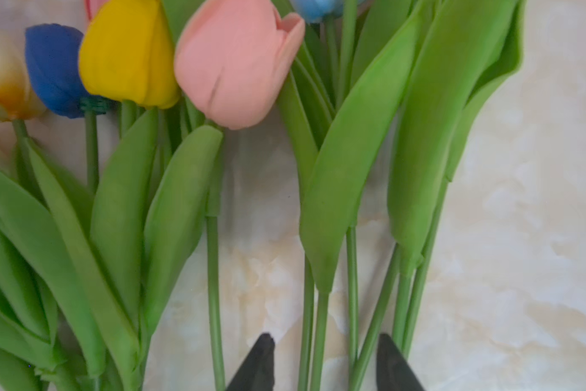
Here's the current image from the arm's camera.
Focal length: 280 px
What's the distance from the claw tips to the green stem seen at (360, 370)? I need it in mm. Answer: 52 mm
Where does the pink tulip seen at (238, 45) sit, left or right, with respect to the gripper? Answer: left
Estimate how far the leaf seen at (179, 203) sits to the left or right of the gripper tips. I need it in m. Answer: left by 0.053 m
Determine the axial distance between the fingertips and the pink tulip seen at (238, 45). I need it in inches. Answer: 1.5 in
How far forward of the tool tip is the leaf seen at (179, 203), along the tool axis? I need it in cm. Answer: 3.3 cm
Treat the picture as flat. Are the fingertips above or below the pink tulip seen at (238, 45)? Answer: below
